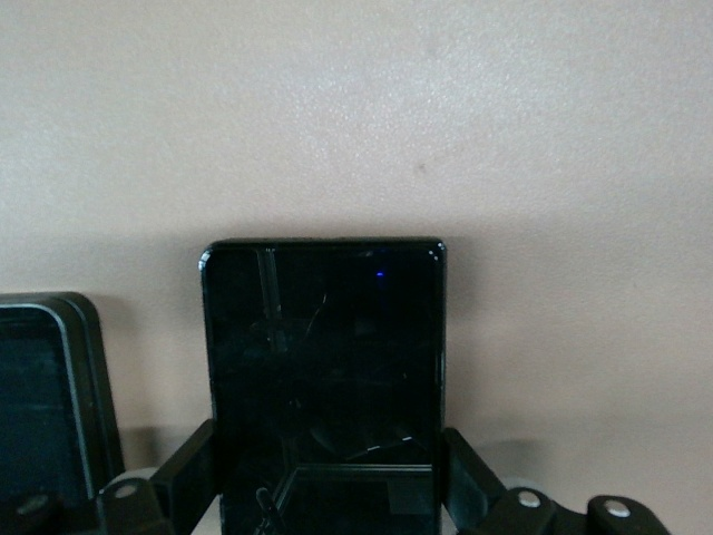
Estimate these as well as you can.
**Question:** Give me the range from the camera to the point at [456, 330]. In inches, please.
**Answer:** 5.3

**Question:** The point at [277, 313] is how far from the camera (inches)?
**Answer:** 4.8

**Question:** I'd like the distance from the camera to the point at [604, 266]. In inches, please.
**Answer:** 5.0

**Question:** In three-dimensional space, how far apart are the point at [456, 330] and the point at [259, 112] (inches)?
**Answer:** 3.5

